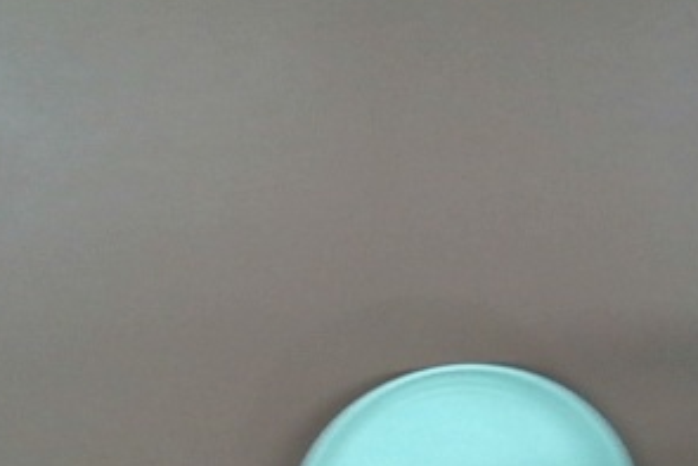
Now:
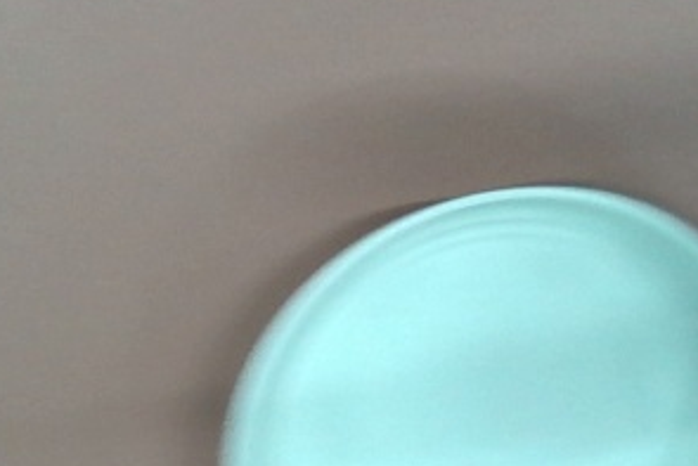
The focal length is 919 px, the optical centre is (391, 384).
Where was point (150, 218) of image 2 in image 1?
[265, 362]
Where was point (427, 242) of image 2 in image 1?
[426, 391]
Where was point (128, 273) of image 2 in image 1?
[248, 392]
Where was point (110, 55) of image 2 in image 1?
[256, 270]
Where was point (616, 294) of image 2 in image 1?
[544, 435]
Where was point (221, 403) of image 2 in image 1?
out of view
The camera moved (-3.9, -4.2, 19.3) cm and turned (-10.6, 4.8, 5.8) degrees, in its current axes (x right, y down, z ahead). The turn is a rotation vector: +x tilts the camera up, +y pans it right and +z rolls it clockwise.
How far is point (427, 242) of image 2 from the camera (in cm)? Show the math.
Same point in image 1: (426, 391)
Lens distortion: small
Without the rotation = (426, 391) rotated by (10.6, -4.8, -5.8) degrees = (341, 220)
Parallax in x = 341 − 427 = -86 px
Pixels from centre = 341 − 391 = -50 px
Depth = (focal length × move right − pixels from centre × move ahead) / parallax = (919 × (-3.9) − (-50) × 19.3) / (-86) = (-3584.1 − (-965)) / (-86) = -2619.1 / (-86) = 30.5 cm
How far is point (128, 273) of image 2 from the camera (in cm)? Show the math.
Same point in image 1: (248, 392)
Lens distortion: small
Without the rotation = (248, 392) rotated by (10.6, -4.8, -5.8) degrees = (158, 238)
Parallax in y = 238 − 273 = -35 px
Pixels from centre = 238 − 384 = -146 px
Depth = (focal length × move down − pixels from centre × move ahead) / parallax = (919 × (-4.2) − (-146) × 19.3) / (-35) = (-3859.8 − (-2817.8)) / (-35) = -1042 / (-35) = 29.8 cm
